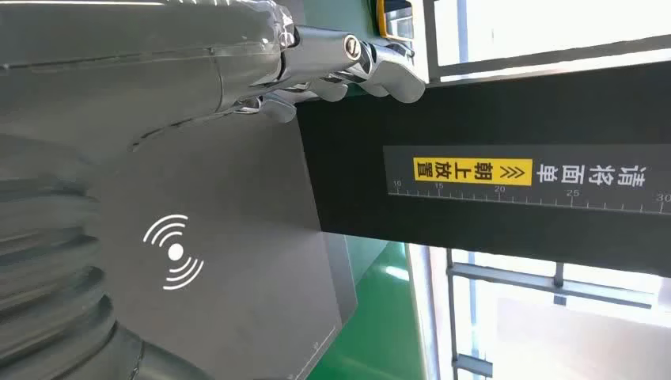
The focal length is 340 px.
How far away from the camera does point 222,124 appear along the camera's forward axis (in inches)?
10.25

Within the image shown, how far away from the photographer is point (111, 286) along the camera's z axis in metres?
0.197
